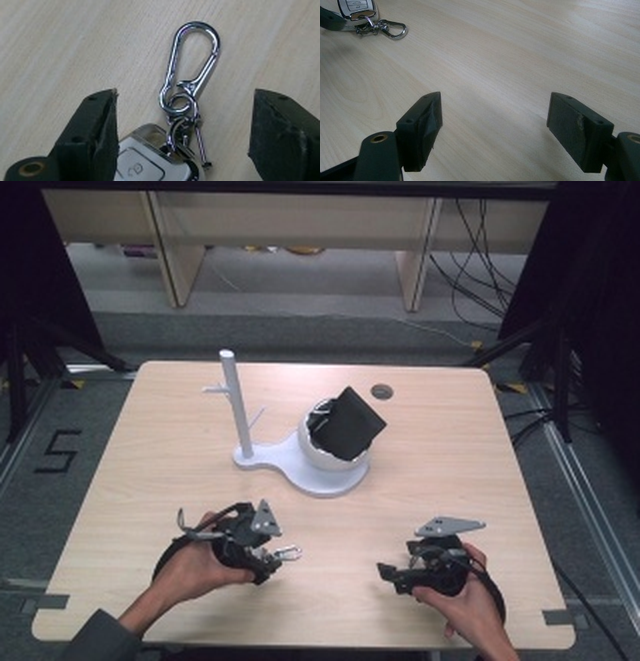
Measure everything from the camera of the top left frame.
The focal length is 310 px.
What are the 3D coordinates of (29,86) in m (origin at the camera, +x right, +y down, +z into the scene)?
(-0.064, -0.002, 0.148)

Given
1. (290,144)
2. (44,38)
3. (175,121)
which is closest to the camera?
(290,144)

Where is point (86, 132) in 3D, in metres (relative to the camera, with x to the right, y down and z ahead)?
(-0.018, 0.010, 0.073)

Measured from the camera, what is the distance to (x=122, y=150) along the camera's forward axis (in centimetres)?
12.3

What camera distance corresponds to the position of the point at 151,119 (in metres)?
0.140

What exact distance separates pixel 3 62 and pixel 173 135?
94 mm

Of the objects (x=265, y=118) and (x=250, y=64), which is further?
(x=250, y=64)

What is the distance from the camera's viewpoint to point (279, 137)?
0.081 metres

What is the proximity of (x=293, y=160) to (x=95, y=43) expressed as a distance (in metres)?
0.107

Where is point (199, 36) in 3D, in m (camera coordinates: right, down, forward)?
(0.019, -0.026, 0.145)

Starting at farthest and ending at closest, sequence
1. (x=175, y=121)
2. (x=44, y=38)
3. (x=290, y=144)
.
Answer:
(x=44, y=38) > (x=175, y=121) > (x=290, y=144)

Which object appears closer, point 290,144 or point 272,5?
point 290,144

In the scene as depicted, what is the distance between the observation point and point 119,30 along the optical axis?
0.491ft

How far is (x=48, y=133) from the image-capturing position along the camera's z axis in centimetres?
14.3

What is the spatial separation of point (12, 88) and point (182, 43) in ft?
0.281

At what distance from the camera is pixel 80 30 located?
0.498ft

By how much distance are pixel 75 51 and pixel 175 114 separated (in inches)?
2.30

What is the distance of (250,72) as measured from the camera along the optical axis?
14.0 centimetres

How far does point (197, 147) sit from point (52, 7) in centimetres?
10.0

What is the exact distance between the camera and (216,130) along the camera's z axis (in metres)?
0.136

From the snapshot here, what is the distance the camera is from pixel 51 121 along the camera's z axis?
0.472 feet

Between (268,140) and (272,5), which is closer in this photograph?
(268,140)

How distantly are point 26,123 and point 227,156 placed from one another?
0.310 feet
